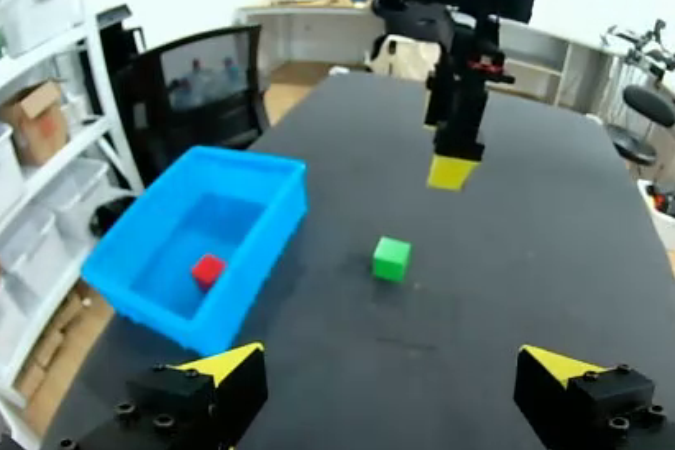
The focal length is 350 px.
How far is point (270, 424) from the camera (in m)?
0.23
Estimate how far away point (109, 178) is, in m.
1.23
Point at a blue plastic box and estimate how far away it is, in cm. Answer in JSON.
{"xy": [232, 206], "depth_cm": 41.6}
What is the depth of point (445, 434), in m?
0.24
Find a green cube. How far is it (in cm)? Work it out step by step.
Pixel: (393, 252)
Edge pixels: (385, 280), (395, 240)
Span in the image = √((395 − 385)² + (280 − 240)²) = 41 px
Real span ≈ 4.2 cm
Distance from the camera = focal length × real span ÷ span in the image = 350 × 4.2 ÷ 41 = 35.9 cm
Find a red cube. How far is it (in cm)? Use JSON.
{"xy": [209, 268], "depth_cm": 30.6}
